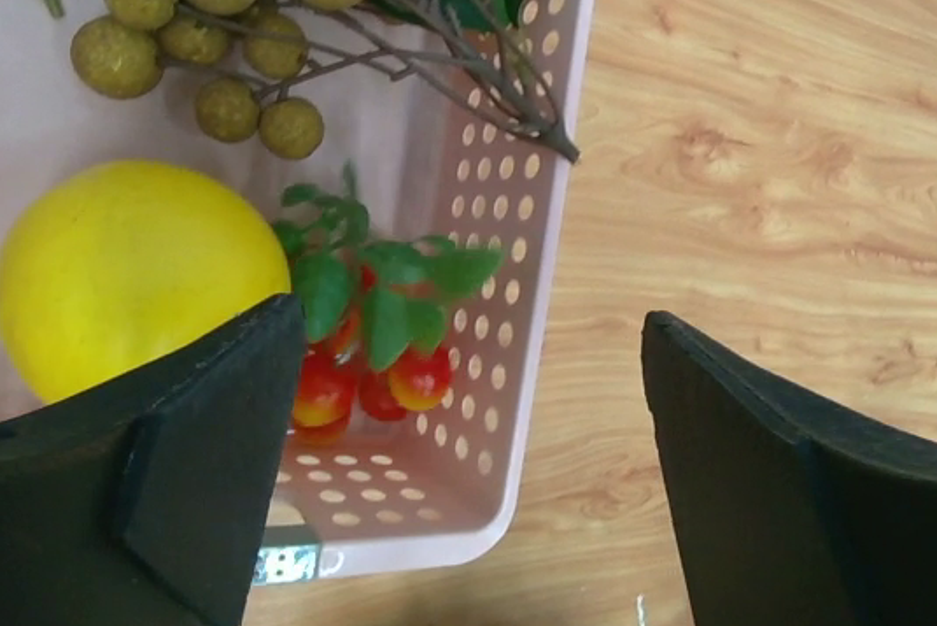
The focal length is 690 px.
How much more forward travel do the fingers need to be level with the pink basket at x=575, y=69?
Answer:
Approximately 11.1 centimeters
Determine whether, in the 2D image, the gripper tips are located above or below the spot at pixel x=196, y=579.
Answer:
Above
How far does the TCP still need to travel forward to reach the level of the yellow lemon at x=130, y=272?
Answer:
Approximately 2.6 centimeters
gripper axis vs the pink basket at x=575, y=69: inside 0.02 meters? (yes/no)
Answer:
No
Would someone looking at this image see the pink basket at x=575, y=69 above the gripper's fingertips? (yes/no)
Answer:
Yes
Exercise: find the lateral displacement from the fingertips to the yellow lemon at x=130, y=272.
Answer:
Left 9.2 centimeters
